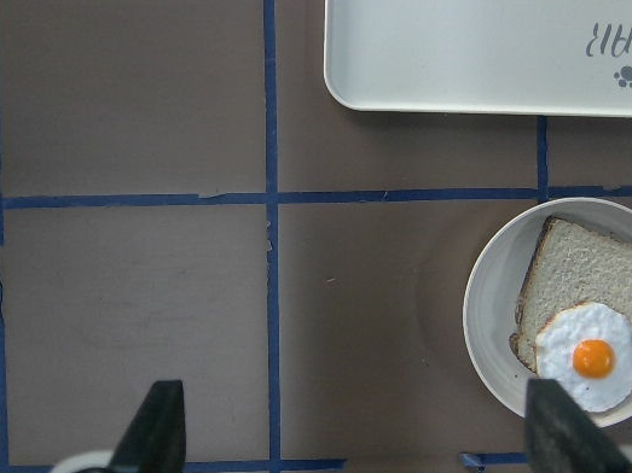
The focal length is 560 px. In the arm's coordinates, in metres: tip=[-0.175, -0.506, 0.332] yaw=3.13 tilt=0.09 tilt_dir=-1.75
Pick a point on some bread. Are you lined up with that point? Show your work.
Bread: pixel (581, 264)
Spot straight below the gripper: (315, 253)
Gap right in the picture ≈ 0.226 m
Gap up in the picture ≈ -0.008 m
Picture right, in the arm's axes = (cos(yaw), sin(yaw)) = (cos(3.13), sin(3.13)) = (-1.000, 0.012)
Picture up, in the arm's axes = (-sin(yaw), cos(yaw)) = (-0.012, -1.000)
Move = gap right × picture right + gap up × picture up = 0.226 × (-1.000, 0.012) + (-0.008) × (-0.012, -1.000) = (-0.226, 0.011) m
New position = tip + move = (-0.175, -0.506) + (-0.226, 0.011) = (-0.401, -0.495) m
Distance to move = √((-0.226)² + 0.011²) = 0.226 m
Lined up (within 0.02 m)? 0.226 ≥ 0.02, so no
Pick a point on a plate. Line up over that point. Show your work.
Plate: pixel (500, 267)
Spot straight below the gripper: (315, 253)
Gap right in the picture ≈ 0.162 m
Gap up in the picture ≈ -0.012 m
Picture right, in the arm's axes = (cos(yaw), sin(yaw)) = (cos(3.13), sin(3.13)) = (-1.000, 0.012)
Picture up, in the arm's axes = (-sin(yaw), cos(yaw)) = (-0.012, -1.000)
Move = gap right × picture right + gap up × picture up = 0.162 × (-1.000, 0.012) + (-0.012) × (-0.012, -1.000) = (-0.162, 0.014) m
New position = tip + move = (-0.175, -0.506) + (-0.162, 0.014) = (-0.337, -0.492) m
Distance to move = √((-0.162)² + 0.014²) = 0.163 m
Lined up to begin with (within 0.02 m)? 0.163 ≥ 0.02, so no
